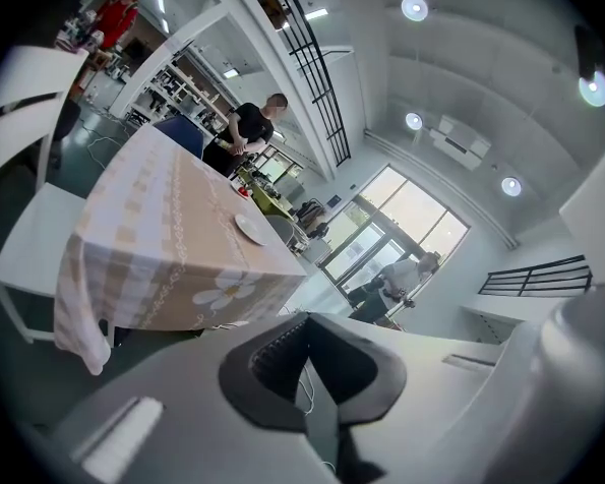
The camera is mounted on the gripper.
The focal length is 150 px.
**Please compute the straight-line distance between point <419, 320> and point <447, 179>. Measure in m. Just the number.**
3.94

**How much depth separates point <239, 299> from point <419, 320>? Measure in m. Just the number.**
2.66

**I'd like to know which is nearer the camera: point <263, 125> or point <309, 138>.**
point <263, 125>

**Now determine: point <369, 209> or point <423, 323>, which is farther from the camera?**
point <369, 209>

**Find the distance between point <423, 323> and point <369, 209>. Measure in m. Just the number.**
3.51

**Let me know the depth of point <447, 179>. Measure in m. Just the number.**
3.12

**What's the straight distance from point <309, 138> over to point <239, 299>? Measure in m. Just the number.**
4.13

